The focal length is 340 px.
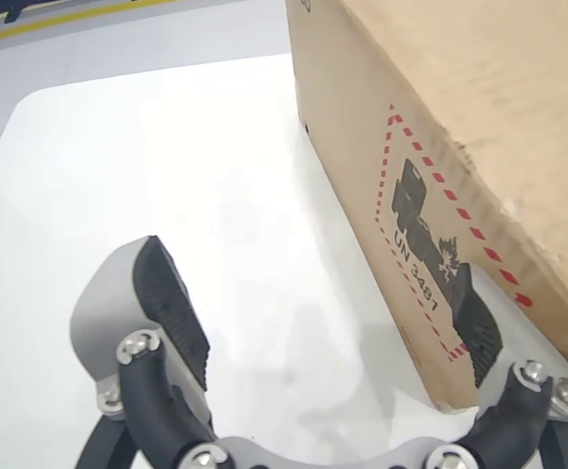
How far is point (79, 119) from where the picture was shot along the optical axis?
1.314ft

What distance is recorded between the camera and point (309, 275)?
10.27 inches

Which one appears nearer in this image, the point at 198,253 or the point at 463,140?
the point at 463,140

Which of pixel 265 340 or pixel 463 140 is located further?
pixel 265 340

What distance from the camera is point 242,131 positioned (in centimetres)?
35.8

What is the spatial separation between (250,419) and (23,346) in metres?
0.18

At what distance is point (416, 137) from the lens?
0.12m

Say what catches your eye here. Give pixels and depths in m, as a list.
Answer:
- box (505,85): 0.097 m

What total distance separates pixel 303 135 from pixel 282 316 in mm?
187

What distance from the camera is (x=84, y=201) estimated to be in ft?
1.10

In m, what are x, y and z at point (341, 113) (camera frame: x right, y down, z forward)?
(0.035, -0.074, 0.204)

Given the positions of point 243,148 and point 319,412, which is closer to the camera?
point 319,412

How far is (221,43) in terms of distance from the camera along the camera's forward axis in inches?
63.60

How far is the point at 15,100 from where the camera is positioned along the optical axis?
152.3 centimetres

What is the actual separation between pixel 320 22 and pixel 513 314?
0.17 meters

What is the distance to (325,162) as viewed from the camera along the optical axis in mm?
293

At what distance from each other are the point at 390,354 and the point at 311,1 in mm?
222

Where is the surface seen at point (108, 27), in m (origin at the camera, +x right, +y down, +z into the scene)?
(-0.884, -1.040, 1.781)
